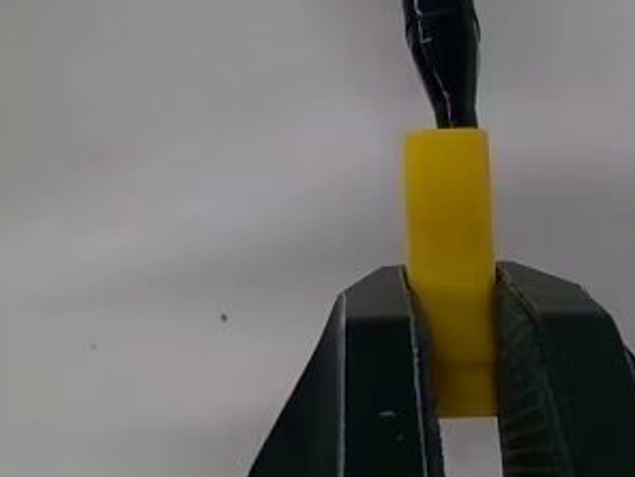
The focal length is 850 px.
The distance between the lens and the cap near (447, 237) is 0.093 m.
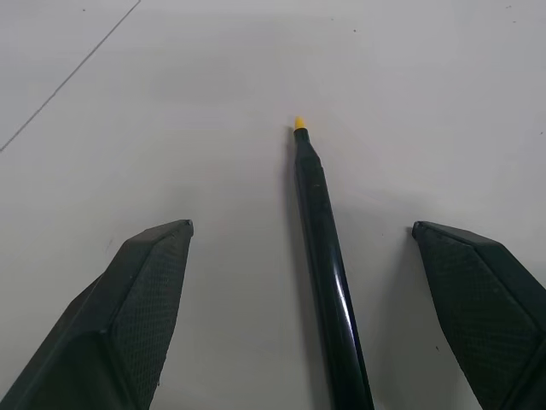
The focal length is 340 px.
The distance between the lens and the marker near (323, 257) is 0.095 m.
